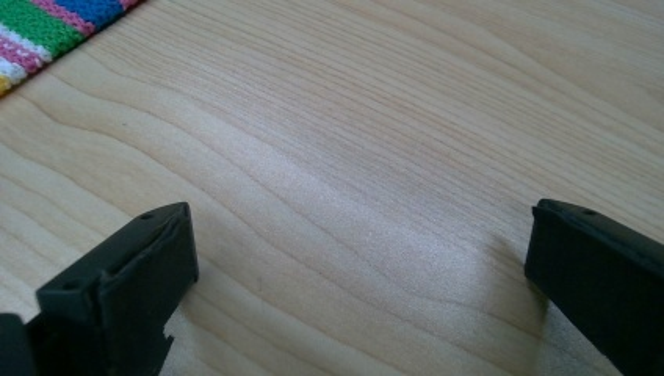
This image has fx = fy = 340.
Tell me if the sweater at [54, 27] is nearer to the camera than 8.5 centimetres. no
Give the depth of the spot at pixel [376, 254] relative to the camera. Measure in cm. 9.8 centimetres
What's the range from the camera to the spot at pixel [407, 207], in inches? 4.1 inches
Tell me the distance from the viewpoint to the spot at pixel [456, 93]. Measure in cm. 12.3 centimetres
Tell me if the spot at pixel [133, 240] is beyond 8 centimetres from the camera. no
